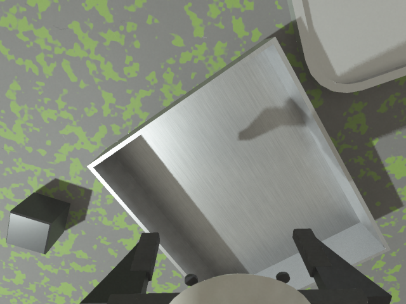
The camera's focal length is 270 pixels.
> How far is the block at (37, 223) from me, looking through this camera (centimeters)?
Depth: 21.5 centimeters.
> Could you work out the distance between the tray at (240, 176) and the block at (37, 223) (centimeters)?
Somewhere around 17.1 centimeters.
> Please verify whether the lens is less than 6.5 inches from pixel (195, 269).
no
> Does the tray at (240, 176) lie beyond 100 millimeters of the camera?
yes
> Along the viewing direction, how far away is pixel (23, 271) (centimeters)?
Somewhere near 27.6 centimeters.
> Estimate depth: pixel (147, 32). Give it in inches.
Somewhere near 7.8 inches.
